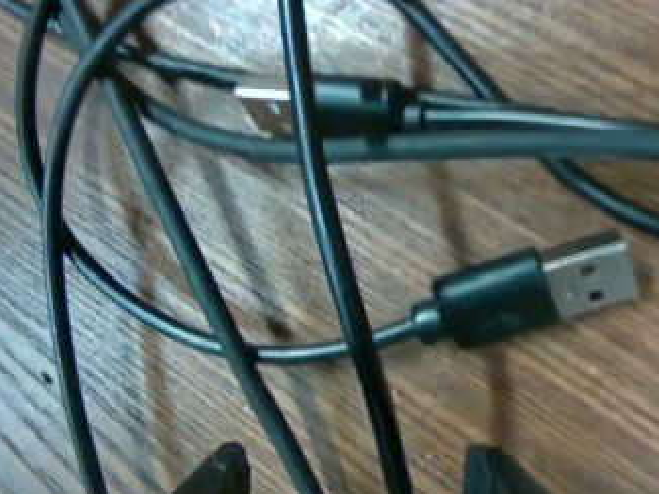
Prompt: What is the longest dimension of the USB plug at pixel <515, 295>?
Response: Approximately 3.4 cm.

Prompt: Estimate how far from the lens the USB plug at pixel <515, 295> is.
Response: The USB plug at pixel <515, 295> sits about 10.2 cm away.

